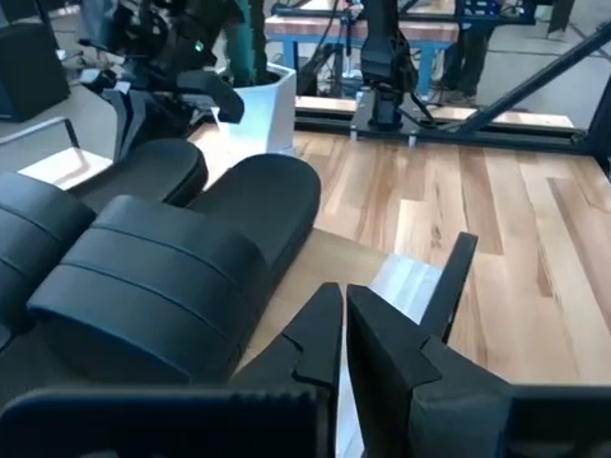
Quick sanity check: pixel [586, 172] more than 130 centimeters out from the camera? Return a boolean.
False

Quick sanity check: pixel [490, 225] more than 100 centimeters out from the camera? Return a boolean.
False

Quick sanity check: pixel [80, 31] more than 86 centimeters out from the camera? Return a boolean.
False

